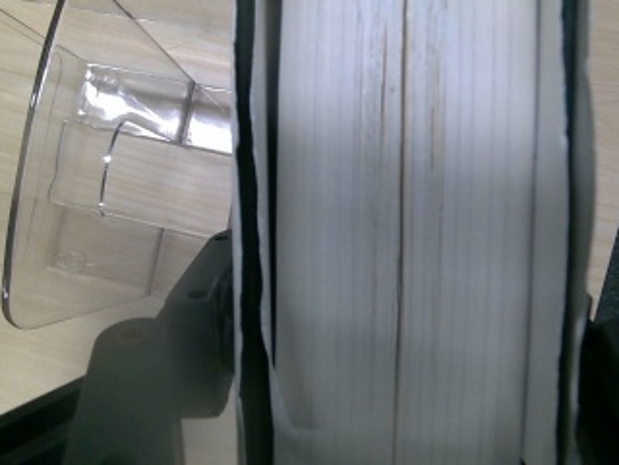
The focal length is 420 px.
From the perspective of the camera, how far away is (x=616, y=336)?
0.07m

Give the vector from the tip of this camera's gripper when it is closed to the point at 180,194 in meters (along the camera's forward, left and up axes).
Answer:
(0.167, 0.096, 0.031)

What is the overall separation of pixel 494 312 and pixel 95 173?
285 mm

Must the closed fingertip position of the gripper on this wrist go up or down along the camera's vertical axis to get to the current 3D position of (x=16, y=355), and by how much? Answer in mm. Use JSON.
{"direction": "down", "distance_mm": 78}

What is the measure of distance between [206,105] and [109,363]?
0.782 ft

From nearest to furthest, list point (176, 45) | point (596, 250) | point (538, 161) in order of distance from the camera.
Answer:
point (538, 161)
point (596, 250)
point (176, 45)

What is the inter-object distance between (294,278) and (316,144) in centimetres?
2.1

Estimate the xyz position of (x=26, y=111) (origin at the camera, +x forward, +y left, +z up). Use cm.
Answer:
(29.0, 19.3, 8.3)

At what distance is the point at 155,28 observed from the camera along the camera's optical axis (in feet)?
0.92

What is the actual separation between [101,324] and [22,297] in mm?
126

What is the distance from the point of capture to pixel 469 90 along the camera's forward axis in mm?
60

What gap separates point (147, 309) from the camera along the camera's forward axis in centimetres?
28.1

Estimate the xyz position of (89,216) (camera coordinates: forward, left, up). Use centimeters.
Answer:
(28.5, 14.7, 1.1)

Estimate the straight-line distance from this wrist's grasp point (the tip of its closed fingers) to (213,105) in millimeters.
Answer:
201

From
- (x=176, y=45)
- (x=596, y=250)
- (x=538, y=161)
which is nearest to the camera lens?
(x=538, y=161)

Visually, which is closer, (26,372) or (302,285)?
(302,285)

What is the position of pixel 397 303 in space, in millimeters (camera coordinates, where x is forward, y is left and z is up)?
(64, -14, -11)

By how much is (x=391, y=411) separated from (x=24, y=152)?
0.16 meters

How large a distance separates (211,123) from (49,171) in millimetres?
117

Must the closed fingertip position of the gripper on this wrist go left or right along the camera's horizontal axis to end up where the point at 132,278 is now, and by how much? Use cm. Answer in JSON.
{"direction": "left", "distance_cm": 13.0}

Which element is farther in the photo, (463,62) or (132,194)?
(132,194)

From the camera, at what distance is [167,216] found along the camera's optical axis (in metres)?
0.28

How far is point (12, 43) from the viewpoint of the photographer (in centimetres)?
29.1

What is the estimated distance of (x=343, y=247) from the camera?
0.06m

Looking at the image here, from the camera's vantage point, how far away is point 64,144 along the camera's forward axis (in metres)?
0.29

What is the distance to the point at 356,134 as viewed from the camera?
2.45 inches
